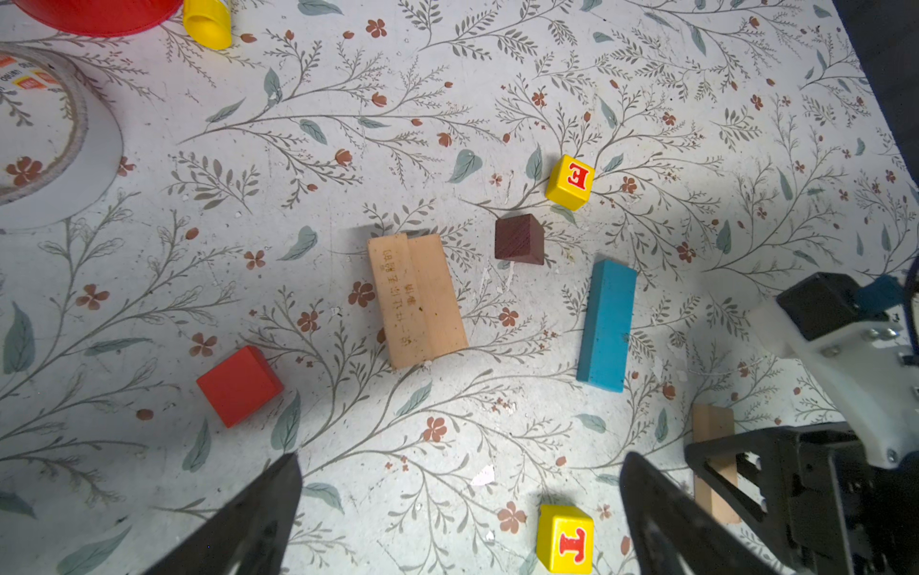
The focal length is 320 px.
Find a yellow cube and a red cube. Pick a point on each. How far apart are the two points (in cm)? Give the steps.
Yellow cube: at (566, 525), depth ≈ 20.1 cm
Red cube: at (240, 384), depth ≈ 17.8 cm
Offset across the image ≈ 20.7 cm
Depth offset = 20.1 - 17.8 = 2.3 cm
Distance = √(offset across the image² + depth offset²) = √(20.7² + 2.3²) = 20.8 cm
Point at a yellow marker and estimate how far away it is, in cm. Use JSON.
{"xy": [206, 20], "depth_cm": 20.6}
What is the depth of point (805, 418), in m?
0.284
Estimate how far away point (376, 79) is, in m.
0.249
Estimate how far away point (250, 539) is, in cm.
7.3
